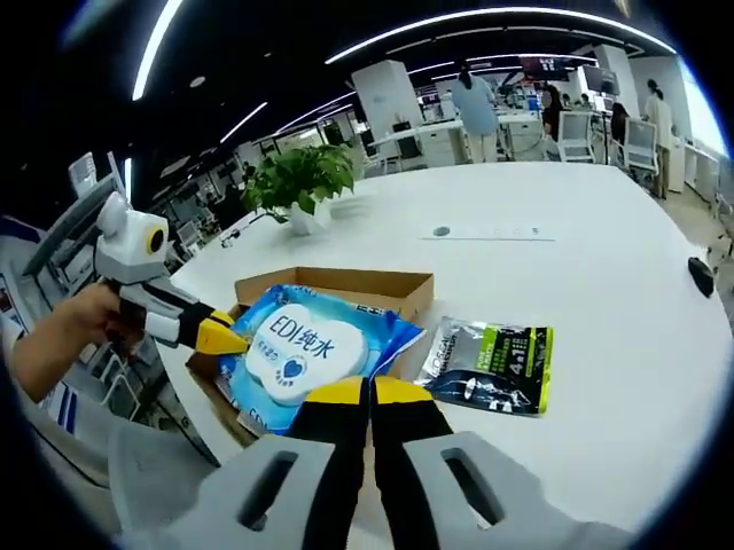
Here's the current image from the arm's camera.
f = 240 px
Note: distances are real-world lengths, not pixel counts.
The segment joining pixel (161, 281) and pixel (239, 250) has a length of 0.9 meters.
Weighing pixel (234, 260) against pixel (161, 281) for camera distance, the nearer is pixel (161, 281).
From the viewpoint of this photo, pixel (219, 160) is 5.2 meters away.
Along the camera's viewing axis, pixel (407, 64) is 4.4 meters out.
From the look of it, pixel (430, 118) is 4.6 meters from the camera.
Pixel (228, 224) is at a depth of 2.7 meters.
